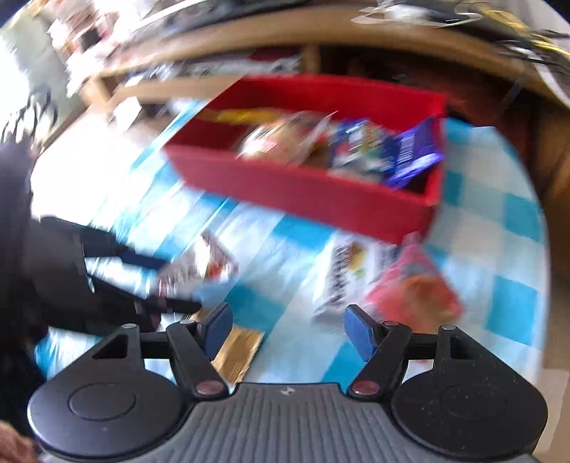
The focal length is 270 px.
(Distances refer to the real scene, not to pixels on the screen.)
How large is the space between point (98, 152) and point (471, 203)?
155.3cm

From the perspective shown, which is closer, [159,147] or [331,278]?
[331,278]

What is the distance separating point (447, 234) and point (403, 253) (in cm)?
7.9

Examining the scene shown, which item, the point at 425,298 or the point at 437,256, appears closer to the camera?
the point at 425,298

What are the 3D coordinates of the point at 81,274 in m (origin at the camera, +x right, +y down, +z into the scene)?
(-0.130, 0.017, 0.130)

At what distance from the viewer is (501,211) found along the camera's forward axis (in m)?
0.217

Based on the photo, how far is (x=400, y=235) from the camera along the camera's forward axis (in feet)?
0.676

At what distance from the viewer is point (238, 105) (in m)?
0.345

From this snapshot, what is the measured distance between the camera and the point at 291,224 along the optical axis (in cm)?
26.2

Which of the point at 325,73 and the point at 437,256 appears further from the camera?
the point at 325,73

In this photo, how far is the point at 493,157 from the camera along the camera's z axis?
0.242 m

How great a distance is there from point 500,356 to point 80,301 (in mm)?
301

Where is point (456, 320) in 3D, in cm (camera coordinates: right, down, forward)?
(12.9, 5.6, 16.8)

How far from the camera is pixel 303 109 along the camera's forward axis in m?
0.346

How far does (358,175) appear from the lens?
9.79 inches

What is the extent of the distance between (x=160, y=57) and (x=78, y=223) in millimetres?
415

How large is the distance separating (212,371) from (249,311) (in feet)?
0.537

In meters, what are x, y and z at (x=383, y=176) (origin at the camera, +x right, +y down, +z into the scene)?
(0.094, -0.069, 0.243)

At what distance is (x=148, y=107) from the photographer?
745 millimetres

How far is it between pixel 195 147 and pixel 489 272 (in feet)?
1.164

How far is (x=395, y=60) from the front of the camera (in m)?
0.310

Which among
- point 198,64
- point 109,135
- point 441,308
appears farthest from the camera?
point 109,135

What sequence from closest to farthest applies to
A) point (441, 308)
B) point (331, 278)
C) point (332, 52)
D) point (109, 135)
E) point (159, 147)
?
point (441, 308) → point (331, 278) → point (332, 52) → point (159, 147) → point (109, 135)
